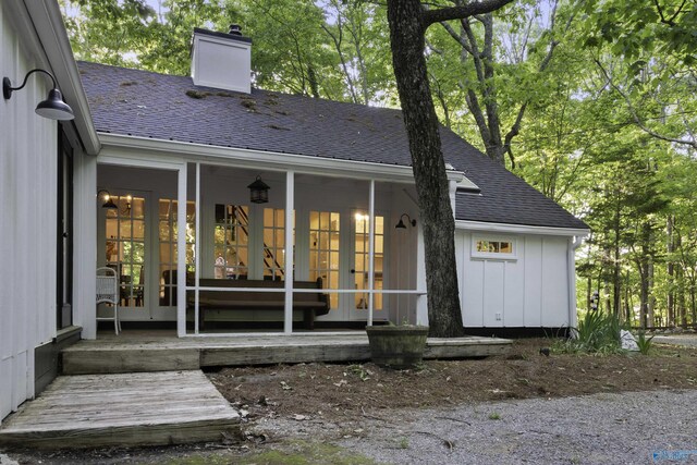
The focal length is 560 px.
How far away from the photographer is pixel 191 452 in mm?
3225

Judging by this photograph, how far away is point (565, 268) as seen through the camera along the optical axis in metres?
9.65

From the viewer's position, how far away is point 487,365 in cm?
638

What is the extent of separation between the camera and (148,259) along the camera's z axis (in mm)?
8078

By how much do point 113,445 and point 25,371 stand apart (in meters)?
0.96

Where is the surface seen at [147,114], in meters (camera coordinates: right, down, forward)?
(-2.71, -1.59, 7.53)

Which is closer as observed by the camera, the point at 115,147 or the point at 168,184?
the point at 115,147

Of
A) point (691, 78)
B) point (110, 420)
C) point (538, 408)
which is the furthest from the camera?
point (691, 78)

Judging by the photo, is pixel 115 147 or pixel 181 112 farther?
pixel 181 112

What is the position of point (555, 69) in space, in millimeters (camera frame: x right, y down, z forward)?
(5050, -3976, 13570)

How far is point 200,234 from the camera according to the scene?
8.38 meters

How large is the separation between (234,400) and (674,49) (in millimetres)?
6324

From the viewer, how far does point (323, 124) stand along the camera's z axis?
9648 mm

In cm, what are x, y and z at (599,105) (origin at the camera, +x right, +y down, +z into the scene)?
(638, -324, 1416)

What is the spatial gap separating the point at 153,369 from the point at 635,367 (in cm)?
559

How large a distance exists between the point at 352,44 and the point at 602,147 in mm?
8610

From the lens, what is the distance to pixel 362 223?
9.34 m

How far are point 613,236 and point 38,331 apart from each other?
51.6ft

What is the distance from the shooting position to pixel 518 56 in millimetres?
19391

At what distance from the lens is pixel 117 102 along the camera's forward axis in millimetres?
7789

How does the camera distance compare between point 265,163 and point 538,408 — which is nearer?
point 538,408

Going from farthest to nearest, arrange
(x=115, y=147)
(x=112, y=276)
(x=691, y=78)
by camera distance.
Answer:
1. (x=691, y=78)
2. (x=112, y=276)
3. (x=115, y=147)

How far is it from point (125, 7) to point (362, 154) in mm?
4271
